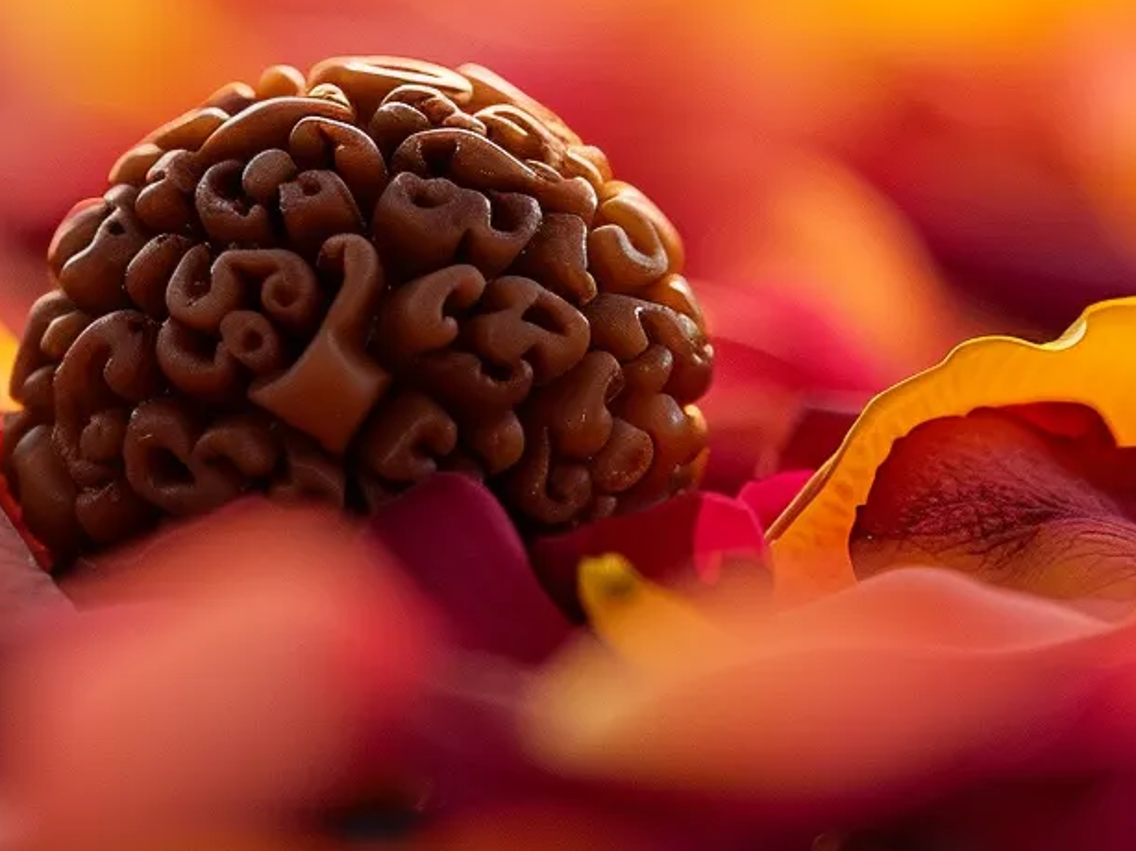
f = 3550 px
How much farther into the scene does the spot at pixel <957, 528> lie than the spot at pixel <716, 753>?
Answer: 0.022 m
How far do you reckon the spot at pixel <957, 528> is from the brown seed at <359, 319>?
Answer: 0.021 m
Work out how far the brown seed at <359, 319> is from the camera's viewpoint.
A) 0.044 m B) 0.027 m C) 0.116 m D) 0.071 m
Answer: C
